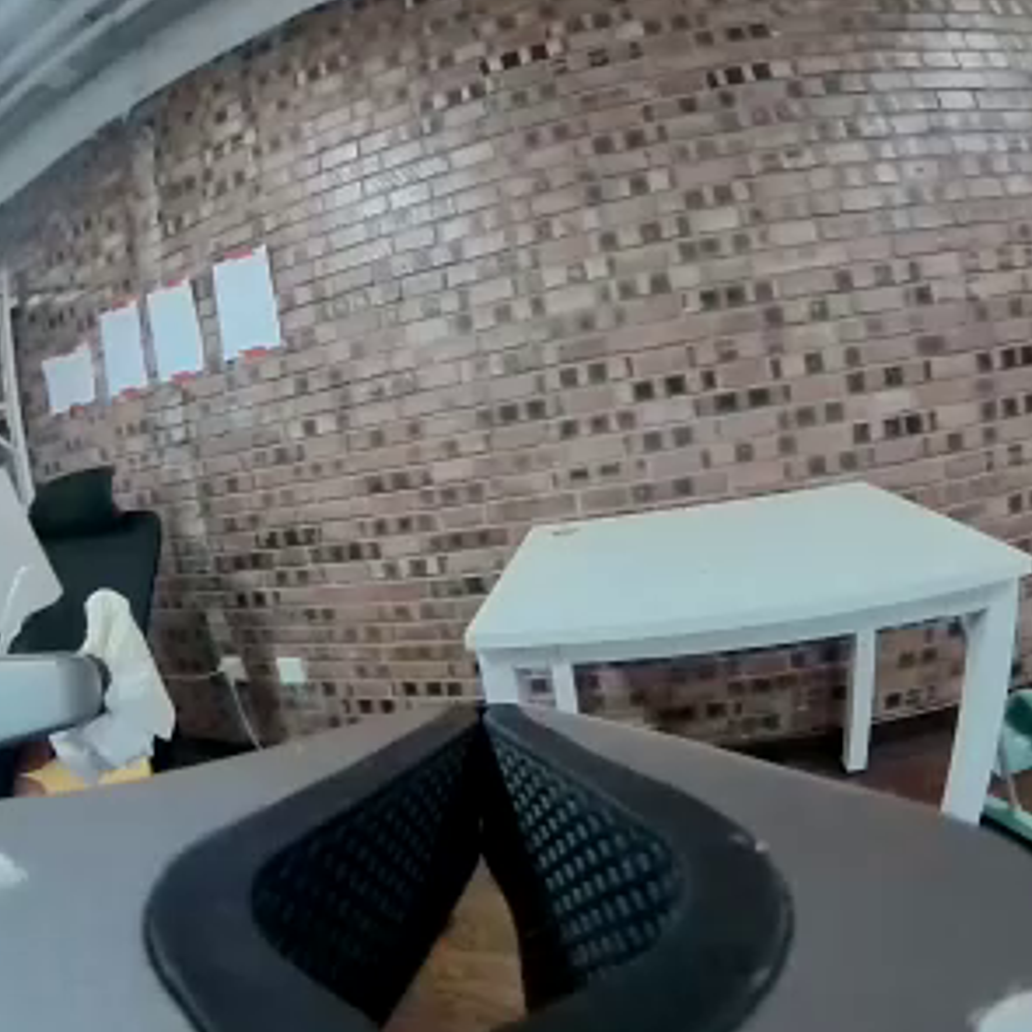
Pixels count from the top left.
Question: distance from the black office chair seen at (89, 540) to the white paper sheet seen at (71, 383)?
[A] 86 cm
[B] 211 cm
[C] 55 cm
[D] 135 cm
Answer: A

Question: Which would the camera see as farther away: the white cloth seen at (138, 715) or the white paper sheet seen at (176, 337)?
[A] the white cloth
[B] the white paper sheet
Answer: B

